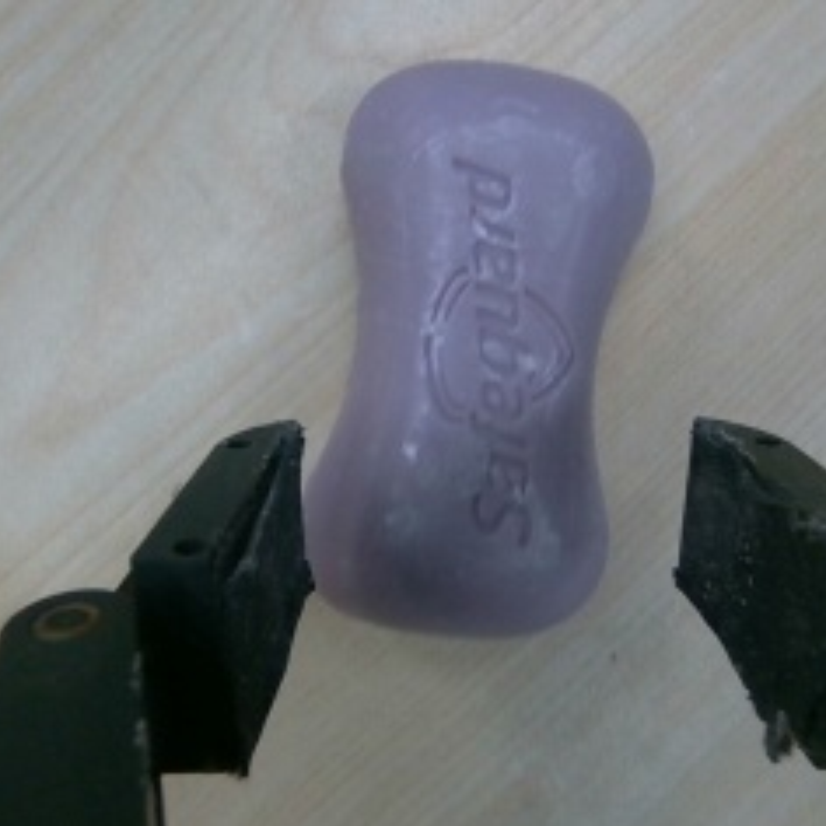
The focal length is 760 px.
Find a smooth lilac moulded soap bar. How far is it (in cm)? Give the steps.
Pixel: (498, 155)
Edges: (445, 633), (509, 69)
Span in pixels = √((509 - 445)² + (633 - 69)²) = 568 px
Actual span ≈ 8.7 cm
Depth = focal length · actual span / span in pixels = 760 · 8.7 / 568 = 11.6 cm
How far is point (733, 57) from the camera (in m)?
0.15
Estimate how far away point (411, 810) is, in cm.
14.9
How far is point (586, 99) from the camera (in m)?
0.11
